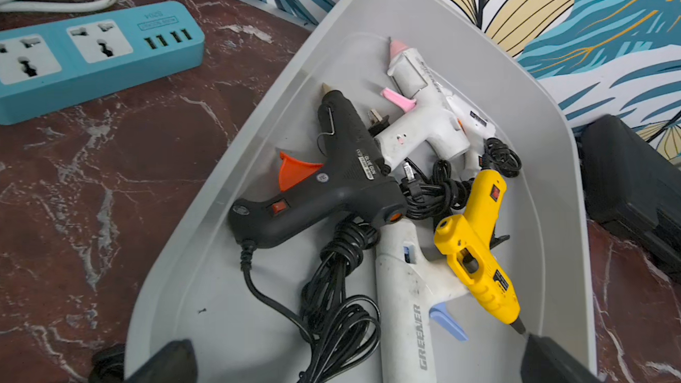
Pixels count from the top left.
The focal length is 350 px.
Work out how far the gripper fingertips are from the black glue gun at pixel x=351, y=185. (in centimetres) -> 19.8 cm.
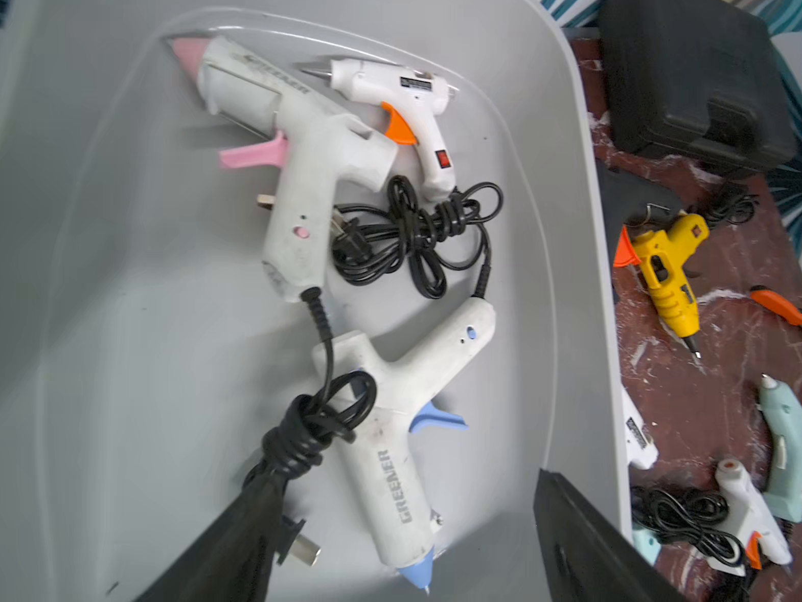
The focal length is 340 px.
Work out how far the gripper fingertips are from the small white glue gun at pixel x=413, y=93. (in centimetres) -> 28.4 cm.
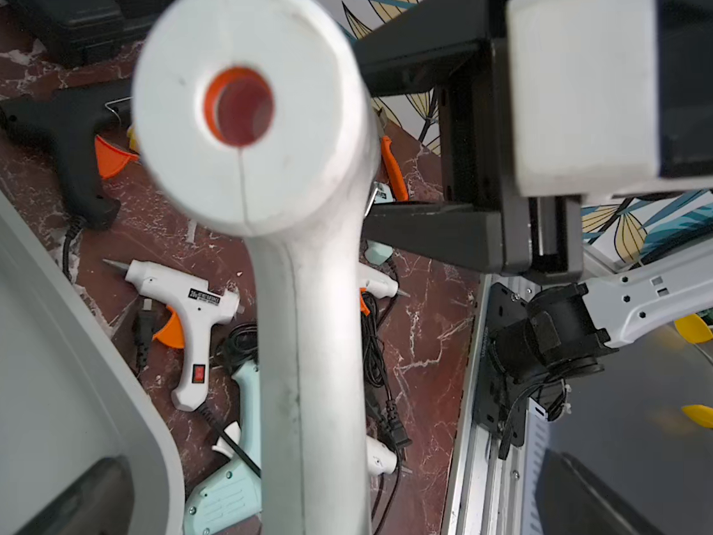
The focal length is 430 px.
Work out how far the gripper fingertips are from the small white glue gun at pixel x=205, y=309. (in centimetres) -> 33.2 cm.
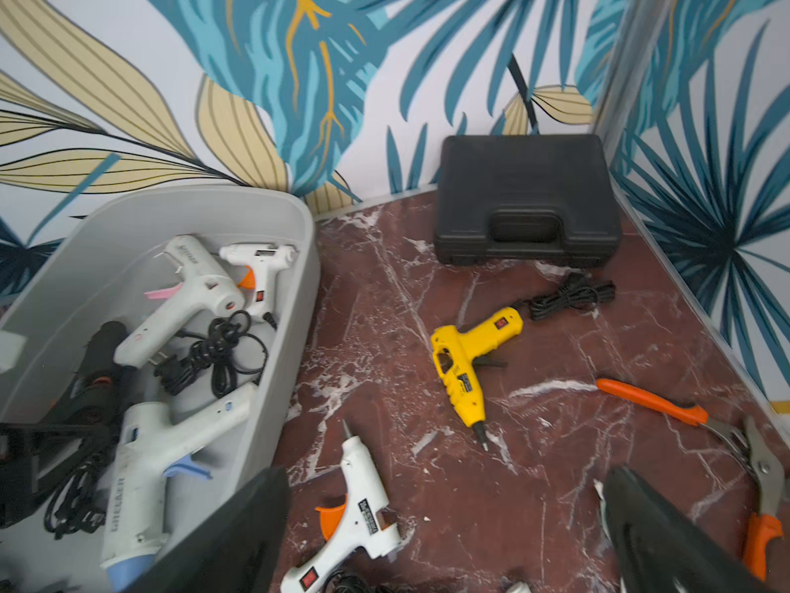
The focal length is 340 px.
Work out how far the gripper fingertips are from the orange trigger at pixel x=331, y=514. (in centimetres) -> 30.3 cm.
